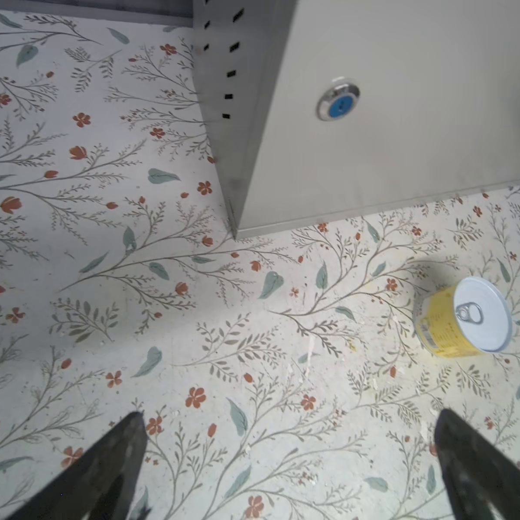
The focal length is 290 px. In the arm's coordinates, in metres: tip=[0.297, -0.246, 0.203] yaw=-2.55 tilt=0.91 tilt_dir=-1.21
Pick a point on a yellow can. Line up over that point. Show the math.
Yellow can: at (463, 322)
Where the gripper would land: (226, 408)
Offset right in the picture ≈ 0.221 m
Offset up in the picture ≈ 0.071 m
Picture right, in the arm's axes = (cos(yaw), sin(yaw)) = (cos(-2.55), sin(-2.55)) = (-0.830, -0.558)
Picture up, in the arm's axes = (-sin(yaw), cos(yaw)) = (0.558, -0.830)
Move = offset right * picture right + offset up * picture up = 0.221 * (-0.830, -0.558) + 0.071 * (0.558, -0.830) = (-0.144, -0.182) m
New position = tip + move = (0.297, -0.246) + (-0.144, -0.182) = (0.153, -0.428) m
Distance to move = sqrt((-0.144)^2 + (-0.182)^2) = 0.232 m
Lined up to begin with (within 0.02 m)? 0.232 >= 0.02, so no
